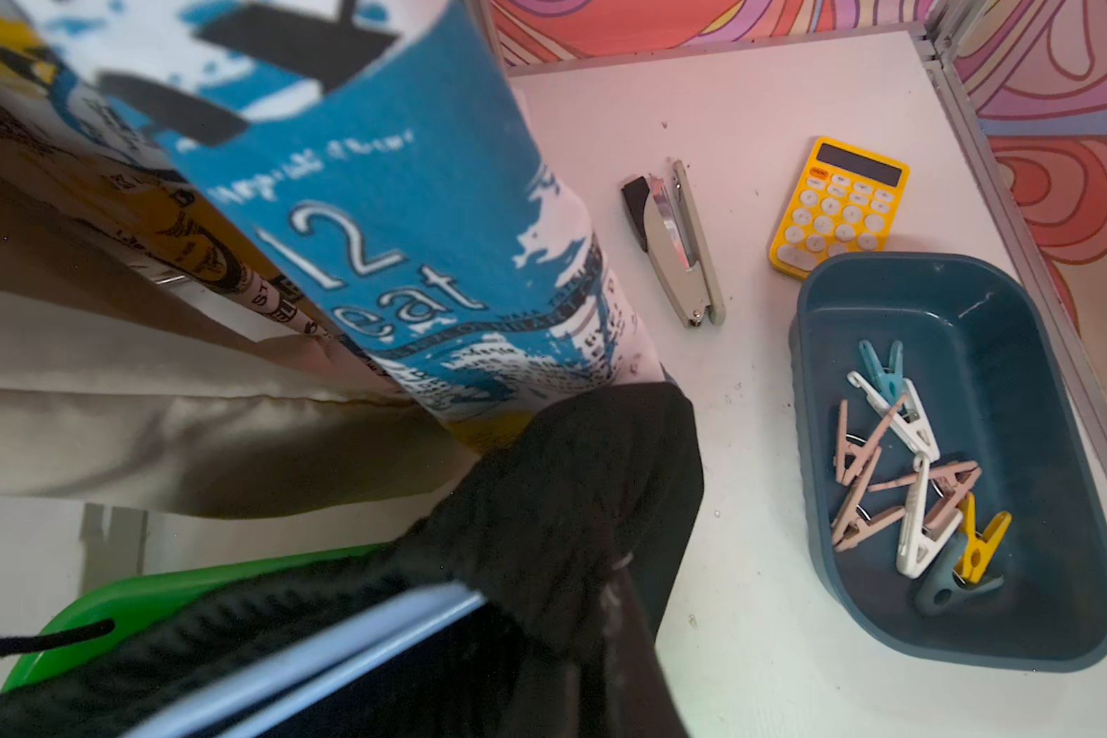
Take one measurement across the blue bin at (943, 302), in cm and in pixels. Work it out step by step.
True size: about 17.4 cm
Edges: (803, 479), (1082, 449)
Apparent size = sqrt((1082 - 803)^2 + (479 - 449)^2) = 281 px
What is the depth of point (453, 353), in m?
0.123
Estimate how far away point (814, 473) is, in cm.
31.3
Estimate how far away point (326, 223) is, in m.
0.080
